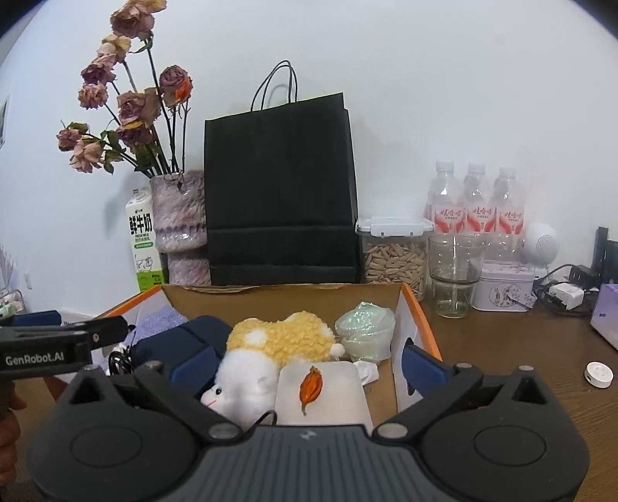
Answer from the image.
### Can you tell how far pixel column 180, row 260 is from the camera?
It's about 20.3 inches away.

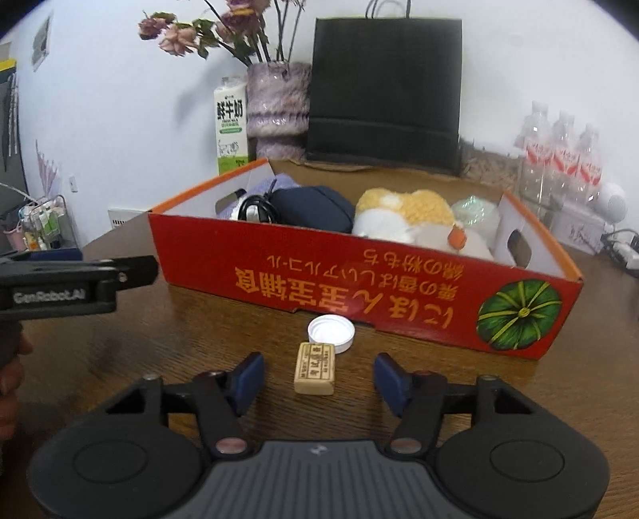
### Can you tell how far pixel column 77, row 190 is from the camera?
It's about 42.5 inches away.

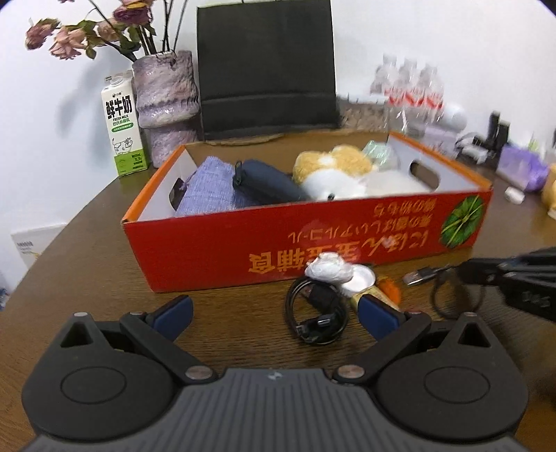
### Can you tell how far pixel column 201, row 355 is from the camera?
It's about 6.1 inches away.

